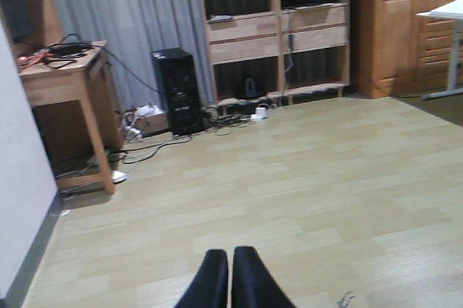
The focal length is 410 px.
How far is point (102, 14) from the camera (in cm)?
337.5
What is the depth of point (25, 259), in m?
1.648
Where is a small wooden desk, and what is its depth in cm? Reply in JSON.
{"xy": [66, 68], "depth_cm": 204.6}
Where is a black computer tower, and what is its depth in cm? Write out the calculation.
Pixel: (179, 90)
Opposite edges: (160, 95), (198, 88)
Size in the image = √((198 - 160)² + (95 - 88)²) = 39 px
True size ≈ 29.7 cm
Distance from the camera = focal length × true size / size in the image = 410 × 29.7 / 39 = 312.2 cm
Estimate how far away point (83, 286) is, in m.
1.616
